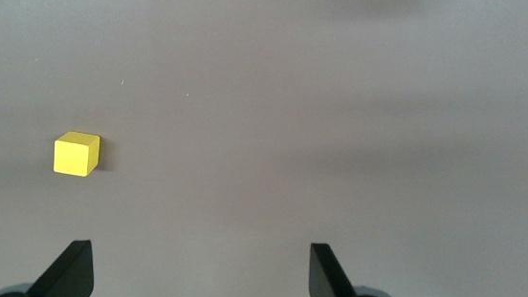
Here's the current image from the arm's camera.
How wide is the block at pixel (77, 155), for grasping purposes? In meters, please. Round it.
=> 0.06
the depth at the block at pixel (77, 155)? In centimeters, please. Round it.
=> 53
